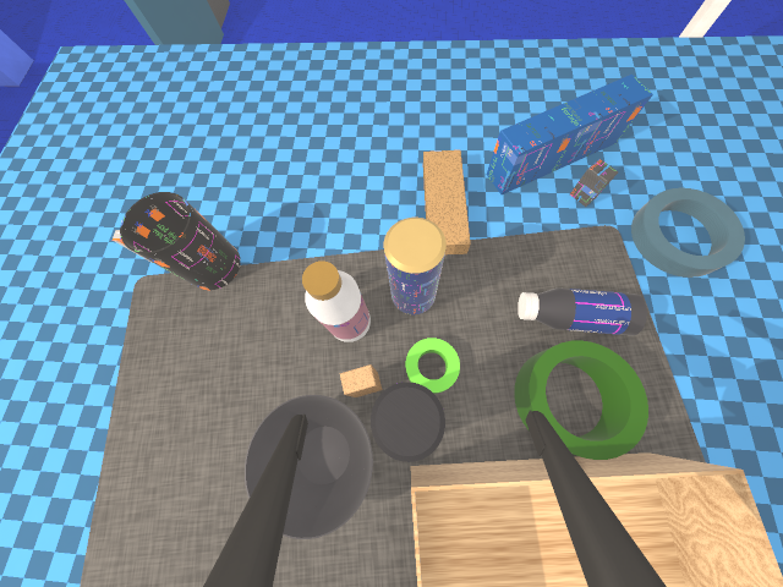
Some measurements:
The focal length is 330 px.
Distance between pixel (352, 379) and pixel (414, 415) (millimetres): 89 millimetres
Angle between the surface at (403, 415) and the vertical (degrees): 90 degrees
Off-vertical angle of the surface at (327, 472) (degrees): 90 degrees
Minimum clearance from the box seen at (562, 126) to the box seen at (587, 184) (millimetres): 35 millimetres
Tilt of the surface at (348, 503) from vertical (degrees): 26 degrees
